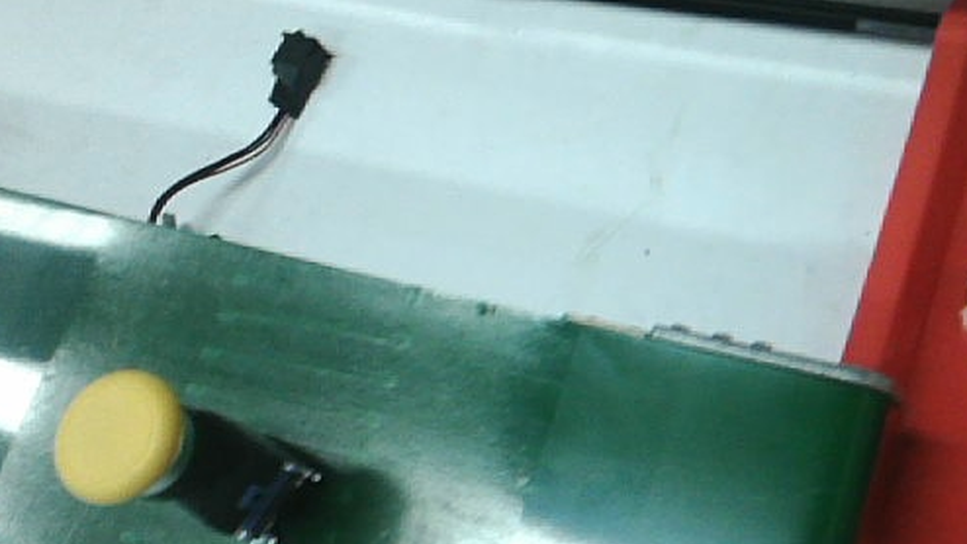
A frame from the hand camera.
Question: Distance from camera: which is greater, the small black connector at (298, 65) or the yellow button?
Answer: The small black connector.

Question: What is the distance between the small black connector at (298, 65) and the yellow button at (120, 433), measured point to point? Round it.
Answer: 0.26 m.

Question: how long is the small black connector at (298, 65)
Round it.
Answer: 0.04 m.

